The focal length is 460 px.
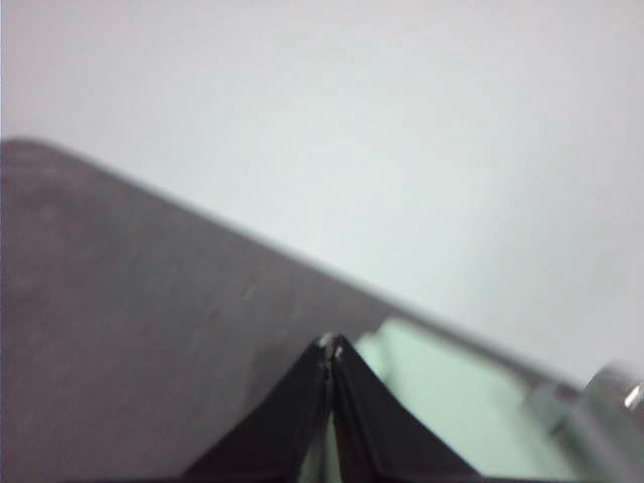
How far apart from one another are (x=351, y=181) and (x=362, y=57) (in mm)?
182

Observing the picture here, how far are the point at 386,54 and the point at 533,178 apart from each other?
304 mm

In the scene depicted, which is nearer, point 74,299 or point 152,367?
point 152,367

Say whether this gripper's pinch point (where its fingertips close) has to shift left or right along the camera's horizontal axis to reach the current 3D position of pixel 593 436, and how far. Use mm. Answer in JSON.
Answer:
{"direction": "right", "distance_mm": 197}

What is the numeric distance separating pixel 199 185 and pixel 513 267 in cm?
53.6

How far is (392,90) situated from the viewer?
26.74 inches

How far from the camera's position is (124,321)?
0.376m

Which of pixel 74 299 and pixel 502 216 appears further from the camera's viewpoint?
pixel 502 216

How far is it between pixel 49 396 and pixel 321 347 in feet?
0.823

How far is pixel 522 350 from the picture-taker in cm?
76.9

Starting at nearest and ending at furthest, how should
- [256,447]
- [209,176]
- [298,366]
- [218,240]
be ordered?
[256,447], [298,366], [218,240], [209,176]

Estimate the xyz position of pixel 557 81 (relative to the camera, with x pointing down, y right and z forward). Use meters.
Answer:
(-0.239, 0.338, 0.682)

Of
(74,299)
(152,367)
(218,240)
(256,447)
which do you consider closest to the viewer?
(256,447)

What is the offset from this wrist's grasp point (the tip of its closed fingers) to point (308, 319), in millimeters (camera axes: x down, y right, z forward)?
(60, -26, 402)

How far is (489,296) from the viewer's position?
0.797 m

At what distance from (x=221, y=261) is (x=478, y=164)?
427mm

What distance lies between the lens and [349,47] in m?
0.657

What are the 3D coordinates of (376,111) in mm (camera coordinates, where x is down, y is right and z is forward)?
(-197, 71, 689)

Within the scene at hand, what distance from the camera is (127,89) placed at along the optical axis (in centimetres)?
66.2

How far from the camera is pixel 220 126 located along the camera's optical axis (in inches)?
26.92

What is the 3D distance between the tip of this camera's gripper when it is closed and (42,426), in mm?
230

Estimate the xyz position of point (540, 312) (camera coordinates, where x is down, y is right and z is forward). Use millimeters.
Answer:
(125, 373, 811)

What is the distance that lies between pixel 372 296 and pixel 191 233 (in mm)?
273

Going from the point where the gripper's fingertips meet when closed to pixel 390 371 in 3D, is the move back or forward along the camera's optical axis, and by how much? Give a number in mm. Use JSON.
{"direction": "forward", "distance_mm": 220}

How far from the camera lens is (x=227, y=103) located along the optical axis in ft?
2.211

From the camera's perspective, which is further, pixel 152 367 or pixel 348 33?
pixel 348 33

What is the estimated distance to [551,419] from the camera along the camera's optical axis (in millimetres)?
374
